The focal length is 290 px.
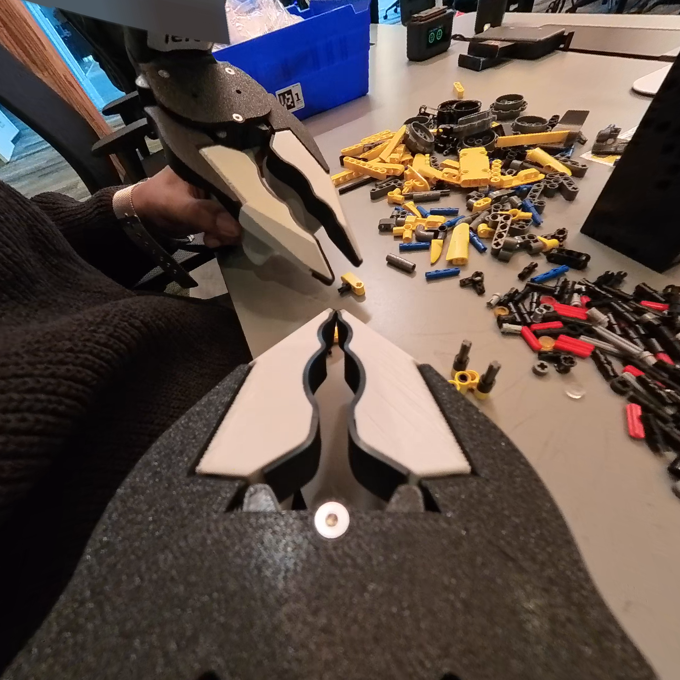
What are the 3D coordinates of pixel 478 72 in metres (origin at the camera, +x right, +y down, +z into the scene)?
(0.214, -0.413, 0.441)

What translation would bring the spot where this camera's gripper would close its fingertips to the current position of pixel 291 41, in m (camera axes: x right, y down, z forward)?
(-0.065, -0.382, 0.226)

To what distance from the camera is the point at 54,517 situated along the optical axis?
0.106 meters

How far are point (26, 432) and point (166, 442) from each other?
0.064m

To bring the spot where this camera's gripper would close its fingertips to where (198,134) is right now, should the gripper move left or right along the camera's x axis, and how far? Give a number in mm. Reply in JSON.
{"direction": "left", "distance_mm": 81}

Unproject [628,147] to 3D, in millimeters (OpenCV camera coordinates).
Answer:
(167, -111, 165)

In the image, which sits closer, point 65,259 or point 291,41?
point 65,259

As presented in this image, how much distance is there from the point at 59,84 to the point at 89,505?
1.962m

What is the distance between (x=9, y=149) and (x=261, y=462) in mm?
6150

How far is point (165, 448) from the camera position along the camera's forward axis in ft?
0.226

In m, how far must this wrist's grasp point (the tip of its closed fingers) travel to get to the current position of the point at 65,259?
0.176

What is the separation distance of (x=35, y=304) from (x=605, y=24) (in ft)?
2.717

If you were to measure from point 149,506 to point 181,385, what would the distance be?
0.420ft

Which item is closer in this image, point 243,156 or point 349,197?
point 243,156

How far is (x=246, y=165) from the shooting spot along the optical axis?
0.555 feet

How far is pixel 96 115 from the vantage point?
4.519 feet

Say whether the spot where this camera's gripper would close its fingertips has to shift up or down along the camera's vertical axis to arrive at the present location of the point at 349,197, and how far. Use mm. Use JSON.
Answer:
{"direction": "up", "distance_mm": 134}

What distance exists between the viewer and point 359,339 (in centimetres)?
11.0

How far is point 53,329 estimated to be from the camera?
129 mm

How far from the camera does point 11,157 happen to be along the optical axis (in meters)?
3.632

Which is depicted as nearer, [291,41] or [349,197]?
[349,197]

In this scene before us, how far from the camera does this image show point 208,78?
17.6cm

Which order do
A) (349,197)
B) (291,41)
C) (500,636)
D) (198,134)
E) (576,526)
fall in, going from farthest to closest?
(291,41)
(349,197)
(198,134)
(576,526)
(500,636)

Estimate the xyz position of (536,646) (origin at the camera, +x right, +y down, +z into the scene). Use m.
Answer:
(0.027, 0.042, 0.039)

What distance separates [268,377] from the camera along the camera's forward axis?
0.299ft

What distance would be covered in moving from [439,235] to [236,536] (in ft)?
0.760

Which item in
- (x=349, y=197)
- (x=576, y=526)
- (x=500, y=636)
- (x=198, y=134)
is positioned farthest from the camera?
(x=349, y=197)
